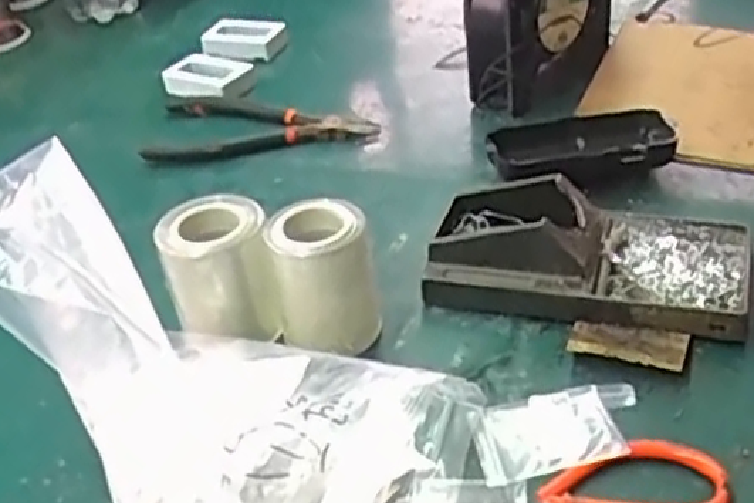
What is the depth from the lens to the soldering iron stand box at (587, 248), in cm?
47.4
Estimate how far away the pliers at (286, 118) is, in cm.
64.5
